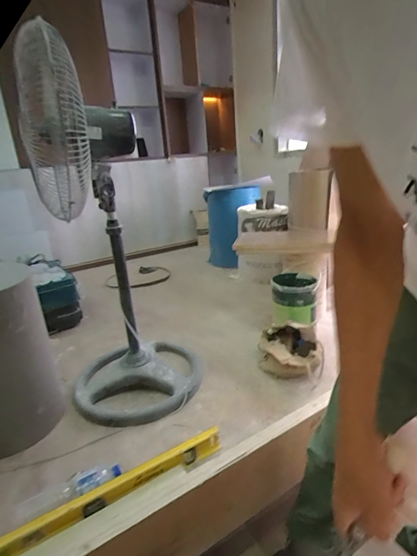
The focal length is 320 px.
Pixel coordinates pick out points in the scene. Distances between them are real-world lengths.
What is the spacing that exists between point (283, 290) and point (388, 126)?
3.151ft

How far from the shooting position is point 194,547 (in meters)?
0.700

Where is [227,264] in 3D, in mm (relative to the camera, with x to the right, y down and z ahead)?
(120, -88, 2045)

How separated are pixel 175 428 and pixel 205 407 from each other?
103mm

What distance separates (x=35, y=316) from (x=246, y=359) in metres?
0.679

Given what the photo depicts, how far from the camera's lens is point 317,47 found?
227mm

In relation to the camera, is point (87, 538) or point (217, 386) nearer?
point (87, 538)

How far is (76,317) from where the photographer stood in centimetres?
148.7

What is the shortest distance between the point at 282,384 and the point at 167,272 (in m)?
1.453

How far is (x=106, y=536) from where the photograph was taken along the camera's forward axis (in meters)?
0.587

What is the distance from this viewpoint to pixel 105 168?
0.828m

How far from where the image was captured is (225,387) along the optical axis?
995mm

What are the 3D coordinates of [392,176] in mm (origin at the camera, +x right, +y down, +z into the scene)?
(137, -75, 241)

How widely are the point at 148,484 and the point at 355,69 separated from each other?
784 mm

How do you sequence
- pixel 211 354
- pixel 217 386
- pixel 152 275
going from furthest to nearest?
pixel 152 275 → pixel 211 354 → pixel 217 386

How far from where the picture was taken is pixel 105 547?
0.583m

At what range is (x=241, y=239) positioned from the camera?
5.341 feet

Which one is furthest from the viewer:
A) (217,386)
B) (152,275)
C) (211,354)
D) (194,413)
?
(152,275)

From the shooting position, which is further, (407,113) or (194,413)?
(194,413)

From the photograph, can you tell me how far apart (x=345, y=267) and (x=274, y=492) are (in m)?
0.701

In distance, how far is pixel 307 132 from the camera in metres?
0.278

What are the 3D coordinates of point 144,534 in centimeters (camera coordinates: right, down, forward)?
(-12.1, 49.0, 61.7)
